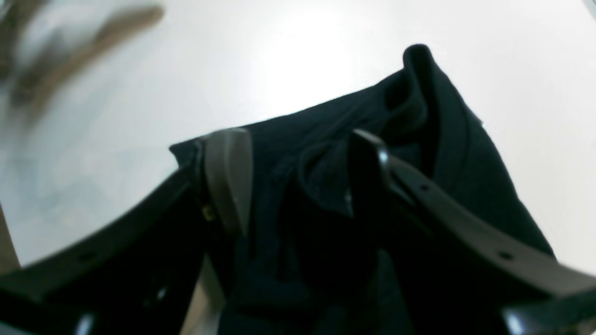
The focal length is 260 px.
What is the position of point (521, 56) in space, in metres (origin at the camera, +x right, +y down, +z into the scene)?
(0.217, -0.108, 0.245)

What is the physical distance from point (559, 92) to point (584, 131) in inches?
1.67

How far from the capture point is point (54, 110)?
17.5cm

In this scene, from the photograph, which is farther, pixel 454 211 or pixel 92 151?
pixel 92 151

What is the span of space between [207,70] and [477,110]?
0.23 meters

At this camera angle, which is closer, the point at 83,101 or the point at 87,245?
the point at 87,245

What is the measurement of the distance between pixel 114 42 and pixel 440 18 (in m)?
0.28

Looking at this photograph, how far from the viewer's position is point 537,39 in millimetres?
255

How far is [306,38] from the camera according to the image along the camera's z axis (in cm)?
21.4

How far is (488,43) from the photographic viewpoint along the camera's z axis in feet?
0.80

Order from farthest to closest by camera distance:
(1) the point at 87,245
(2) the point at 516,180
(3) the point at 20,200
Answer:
(2) the point at 516,180 → (3) the point at 20,200 → (1) the point at 87,245

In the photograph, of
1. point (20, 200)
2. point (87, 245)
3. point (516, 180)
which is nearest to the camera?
point (87, 245)

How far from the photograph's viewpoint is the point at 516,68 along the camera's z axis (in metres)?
0.24

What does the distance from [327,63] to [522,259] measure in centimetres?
19.3

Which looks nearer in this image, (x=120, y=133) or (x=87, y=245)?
(x=87, y=245)

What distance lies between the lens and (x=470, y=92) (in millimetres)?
224

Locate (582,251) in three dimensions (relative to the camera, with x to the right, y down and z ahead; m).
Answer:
(0.232, 0.069, 0.204)

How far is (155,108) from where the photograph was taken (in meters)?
0.18

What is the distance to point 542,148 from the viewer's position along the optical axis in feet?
0.73

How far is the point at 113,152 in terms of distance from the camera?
0.17 m

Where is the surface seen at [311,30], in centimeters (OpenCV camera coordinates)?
(1.1, -11.7, 21.7)

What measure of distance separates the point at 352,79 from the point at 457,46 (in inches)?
4.44

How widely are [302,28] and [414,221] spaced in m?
0.20
